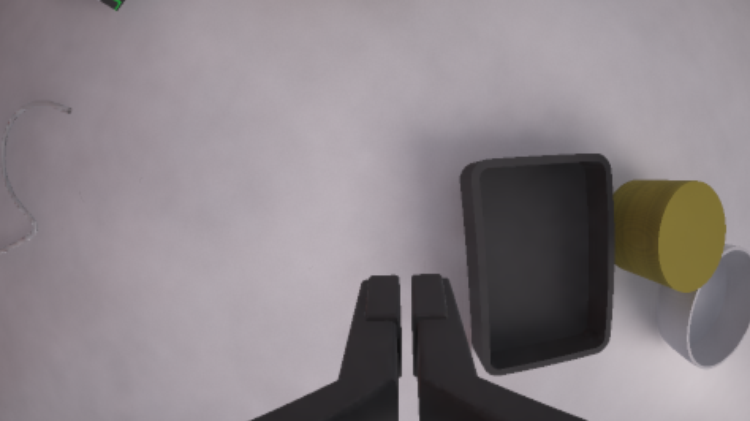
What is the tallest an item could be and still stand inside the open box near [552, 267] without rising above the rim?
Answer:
0.015 m.
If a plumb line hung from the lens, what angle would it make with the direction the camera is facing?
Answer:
4 deg.
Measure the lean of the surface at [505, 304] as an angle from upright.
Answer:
90 deg.
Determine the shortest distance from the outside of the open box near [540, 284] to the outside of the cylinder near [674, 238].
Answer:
0.006 m.
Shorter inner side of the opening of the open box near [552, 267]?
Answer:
0.050 m.
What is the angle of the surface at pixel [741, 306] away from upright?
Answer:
3 deg.
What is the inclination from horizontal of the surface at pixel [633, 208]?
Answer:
90 deg.
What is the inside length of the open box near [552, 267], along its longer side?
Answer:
0.074 m.
